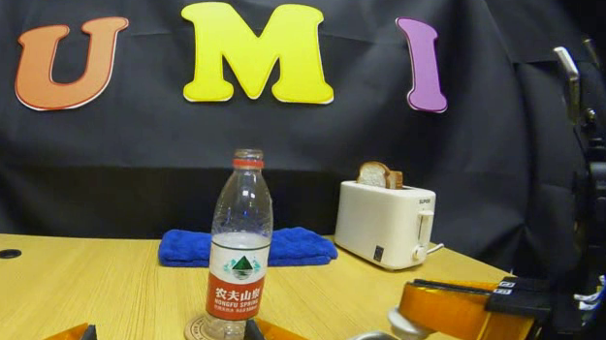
What's the range from the camera to the surface at <65, 4>? Use cm. No need to be exact. Leave out the unit.

51

Please report the distance between the lens and the surface at <78, 200>. Use cm. No need to be exact. Leave out the unit.

53

How far apart, point to point, are the surface at <44, 324> and the surface at <64, 277>? Use cm. No need to be exact. Leave out the unit.

14

Estimate how far from the lens the surface at <44, 324> is. Use cm. No need to be exact. Leave out the unit.

20

Estimate the distance that separates the surface at <362, 320> and the surface at <269, 15>. Use cm. No need to be exact. Leave out the unit.

72

How far would I have to move to get from the surface at <65, 4> to the surface at <293, 51> in a straight line? Use cm. No need to be exact. Leave out the unit.

61

